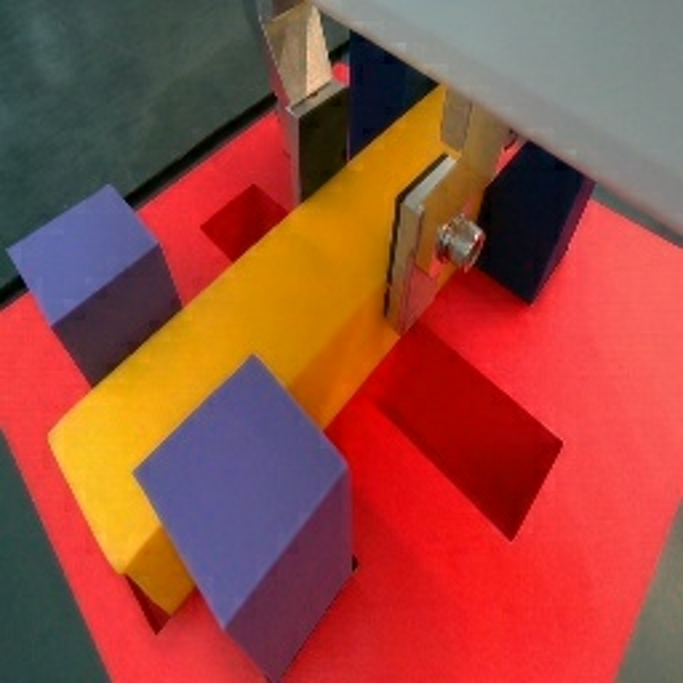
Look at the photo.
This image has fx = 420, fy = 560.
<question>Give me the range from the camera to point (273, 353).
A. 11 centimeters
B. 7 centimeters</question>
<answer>A</answer>
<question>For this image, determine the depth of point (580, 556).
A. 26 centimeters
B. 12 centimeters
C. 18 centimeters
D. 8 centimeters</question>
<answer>B</answer>
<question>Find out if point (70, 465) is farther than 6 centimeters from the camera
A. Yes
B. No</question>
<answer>A</answer>
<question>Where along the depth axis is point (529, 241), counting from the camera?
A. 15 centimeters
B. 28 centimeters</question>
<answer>A</answer>
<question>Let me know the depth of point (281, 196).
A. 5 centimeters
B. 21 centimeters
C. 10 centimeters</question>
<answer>B</answer>
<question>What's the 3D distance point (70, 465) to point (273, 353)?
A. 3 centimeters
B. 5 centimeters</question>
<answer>B</answer>
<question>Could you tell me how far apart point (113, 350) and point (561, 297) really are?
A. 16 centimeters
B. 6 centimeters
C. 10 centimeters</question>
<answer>A</answer>
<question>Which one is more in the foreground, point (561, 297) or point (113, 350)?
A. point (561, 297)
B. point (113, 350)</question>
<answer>B</answer>
